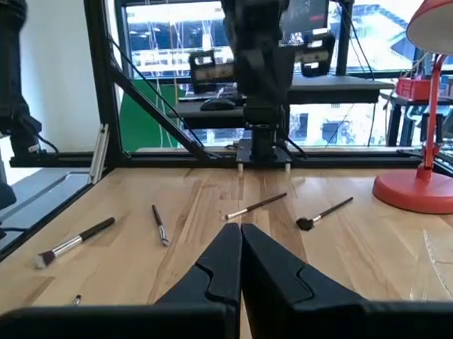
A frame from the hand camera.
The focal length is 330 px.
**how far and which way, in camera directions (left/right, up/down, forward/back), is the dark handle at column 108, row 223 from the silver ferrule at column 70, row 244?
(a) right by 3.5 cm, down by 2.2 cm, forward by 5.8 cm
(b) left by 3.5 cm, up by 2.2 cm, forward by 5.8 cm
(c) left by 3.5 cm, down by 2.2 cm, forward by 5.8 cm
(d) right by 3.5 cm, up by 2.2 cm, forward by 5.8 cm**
(d) right by 3.5 cm, up by 2.2 cm, forward by 5.8 cm

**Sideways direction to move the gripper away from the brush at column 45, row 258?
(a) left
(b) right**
(b) right

